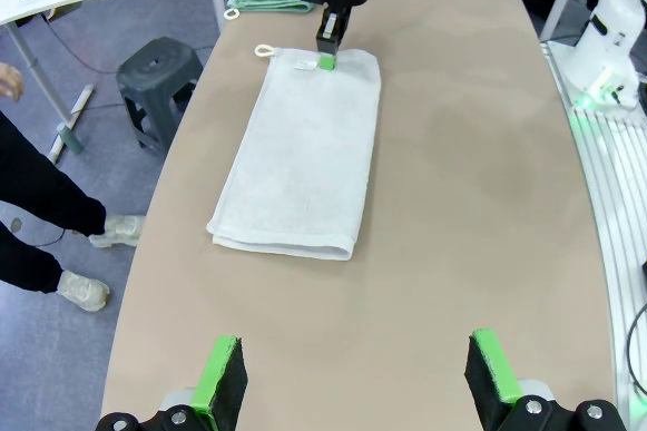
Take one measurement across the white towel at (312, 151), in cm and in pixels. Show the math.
Actual size: about 17.5 cm
Opposite edges: (242, 141), (370, 160)
Size in pixels = sqrt((370 - 242)^2 + (160 - 141)^2) = 129 px
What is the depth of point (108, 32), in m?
2.049
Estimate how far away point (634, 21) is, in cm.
60.9
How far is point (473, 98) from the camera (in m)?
0.583
